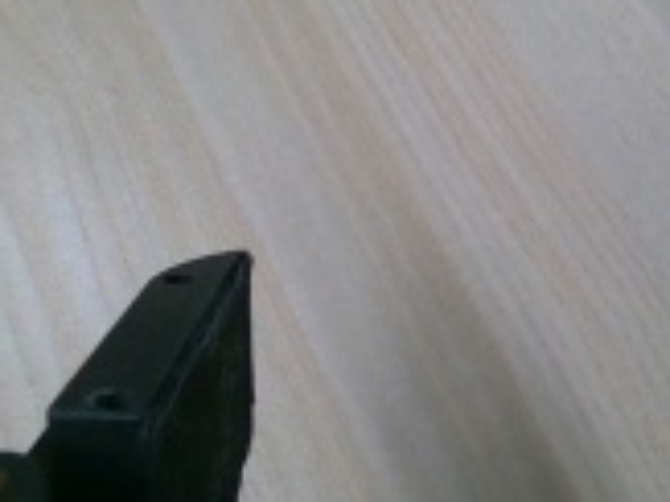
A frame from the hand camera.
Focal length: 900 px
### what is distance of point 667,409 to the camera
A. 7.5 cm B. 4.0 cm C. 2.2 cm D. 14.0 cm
D

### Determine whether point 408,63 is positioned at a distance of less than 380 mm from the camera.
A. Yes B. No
A

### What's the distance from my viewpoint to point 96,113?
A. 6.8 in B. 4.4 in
A

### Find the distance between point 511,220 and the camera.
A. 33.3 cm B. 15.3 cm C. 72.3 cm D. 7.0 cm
B

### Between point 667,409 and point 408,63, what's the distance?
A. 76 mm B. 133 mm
A

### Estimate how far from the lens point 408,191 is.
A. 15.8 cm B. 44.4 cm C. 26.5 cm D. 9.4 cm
A

